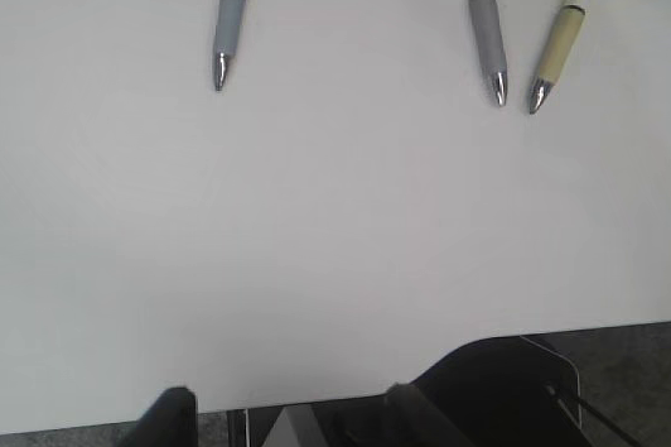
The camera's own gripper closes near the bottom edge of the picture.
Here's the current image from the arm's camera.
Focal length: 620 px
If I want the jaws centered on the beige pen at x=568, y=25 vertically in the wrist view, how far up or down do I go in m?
Move 0.073 m up.

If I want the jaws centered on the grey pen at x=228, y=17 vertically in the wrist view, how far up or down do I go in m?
Move 0.078 m up.

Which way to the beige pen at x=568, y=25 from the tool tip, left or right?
I'm going with right.

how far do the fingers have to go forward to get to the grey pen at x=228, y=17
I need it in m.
0.213 m ahead.

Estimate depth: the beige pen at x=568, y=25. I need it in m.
Its depth is about 0.310 m.

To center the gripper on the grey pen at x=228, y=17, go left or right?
The answer is left.

